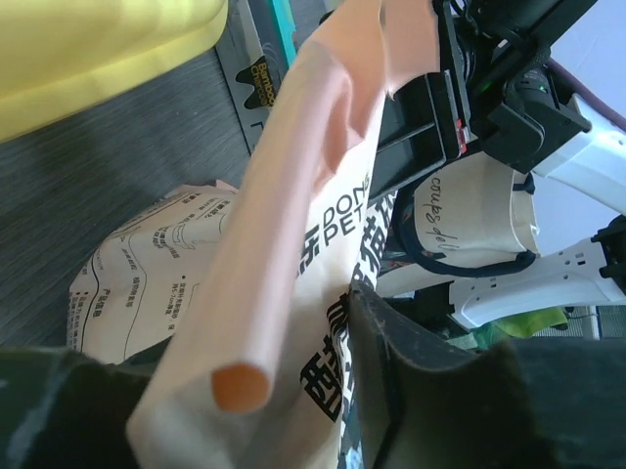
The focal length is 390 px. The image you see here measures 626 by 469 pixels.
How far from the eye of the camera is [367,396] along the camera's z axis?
0.316 feet

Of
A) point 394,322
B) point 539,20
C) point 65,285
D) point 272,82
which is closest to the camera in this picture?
point 394,322

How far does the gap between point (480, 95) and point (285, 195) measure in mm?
253

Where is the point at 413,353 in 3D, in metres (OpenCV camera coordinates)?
(0.019, 0.022, 0.073)

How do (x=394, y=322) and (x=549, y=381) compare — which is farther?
(x=394, y=322)

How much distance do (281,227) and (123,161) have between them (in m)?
0.231

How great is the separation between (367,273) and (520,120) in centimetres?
18.2

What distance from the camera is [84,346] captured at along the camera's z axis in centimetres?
18.9

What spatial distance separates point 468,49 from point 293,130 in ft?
0.673

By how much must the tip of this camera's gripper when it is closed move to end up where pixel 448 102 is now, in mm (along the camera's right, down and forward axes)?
(77, -92, 61)

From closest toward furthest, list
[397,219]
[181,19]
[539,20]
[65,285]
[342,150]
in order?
[342,150]
[181,19]
[65,285]
[539,20]
[397,219]

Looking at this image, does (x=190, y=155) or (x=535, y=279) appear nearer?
(x=190, y=155)

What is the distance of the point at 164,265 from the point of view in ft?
0.655

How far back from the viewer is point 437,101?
212mm

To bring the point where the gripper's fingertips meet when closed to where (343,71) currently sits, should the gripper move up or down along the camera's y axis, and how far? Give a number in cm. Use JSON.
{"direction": "up", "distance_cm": 7.5}

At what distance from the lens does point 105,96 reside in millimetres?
174

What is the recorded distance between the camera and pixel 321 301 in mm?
129

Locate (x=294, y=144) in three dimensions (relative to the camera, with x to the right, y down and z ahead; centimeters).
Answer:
(-0.5, -2.5, 10.4)

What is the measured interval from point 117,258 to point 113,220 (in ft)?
0.202

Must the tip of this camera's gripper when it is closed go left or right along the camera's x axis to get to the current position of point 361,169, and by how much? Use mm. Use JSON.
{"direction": "right", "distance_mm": 21}

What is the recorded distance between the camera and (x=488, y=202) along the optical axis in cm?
38.6

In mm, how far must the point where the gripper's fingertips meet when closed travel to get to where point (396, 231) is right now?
314

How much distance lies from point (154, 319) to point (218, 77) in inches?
10.72

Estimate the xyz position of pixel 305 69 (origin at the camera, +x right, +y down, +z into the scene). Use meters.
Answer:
(-0.003, -0.056, 0.128)

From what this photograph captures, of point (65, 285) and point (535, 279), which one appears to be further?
point (535, 279)

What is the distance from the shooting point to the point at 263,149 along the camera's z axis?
0.343ft

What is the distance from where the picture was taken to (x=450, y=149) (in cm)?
22.1
